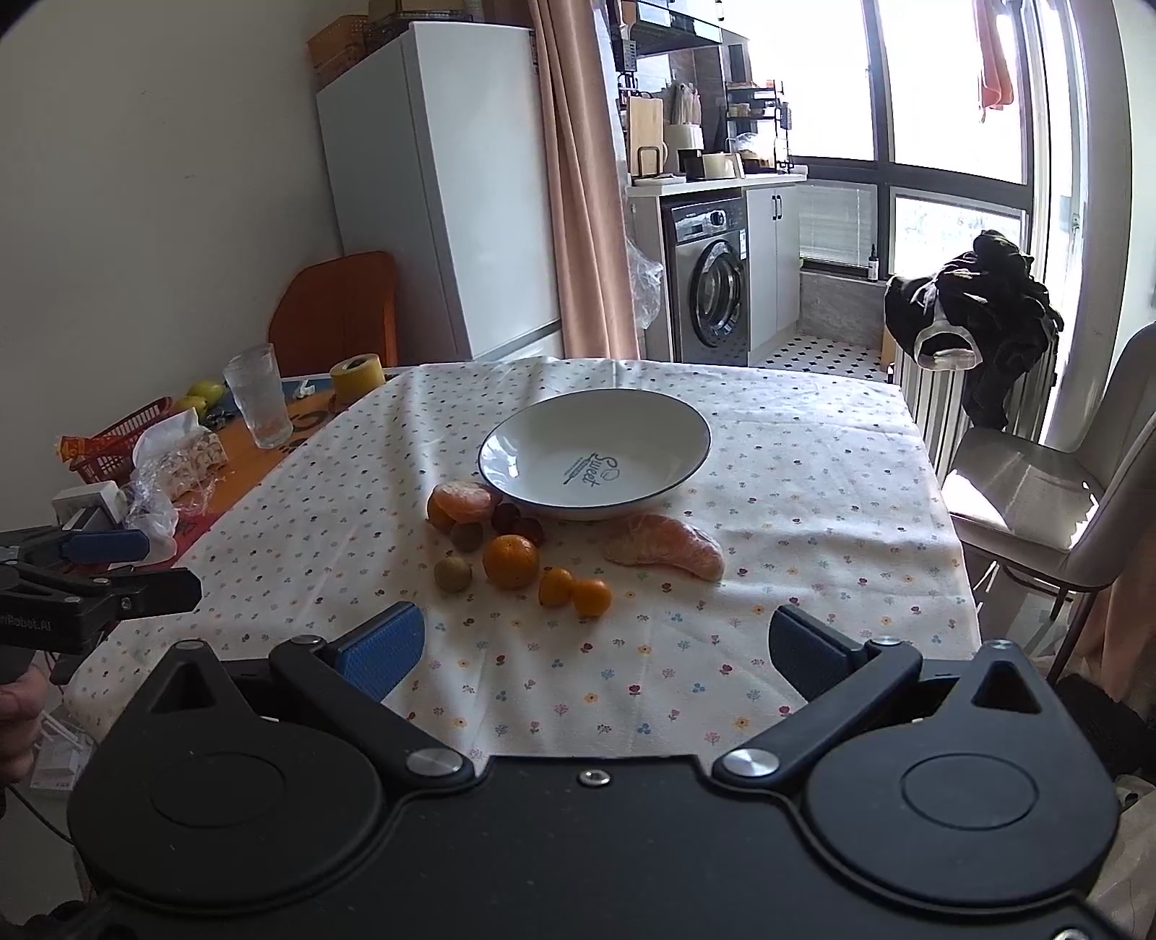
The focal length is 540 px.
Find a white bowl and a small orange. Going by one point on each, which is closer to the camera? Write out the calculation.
White bowl: at (600, 452), depth ≈ 52.3 cm
Small orange: at (511, 556), depth ≈ 37.5 cm
Depths: 37.5 < 52.3
Answer: small orange
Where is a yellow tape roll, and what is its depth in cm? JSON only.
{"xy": [355, 377], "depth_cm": 73.1}
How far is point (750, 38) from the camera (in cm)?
200.8
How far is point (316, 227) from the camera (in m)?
1.326
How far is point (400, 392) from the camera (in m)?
0.723
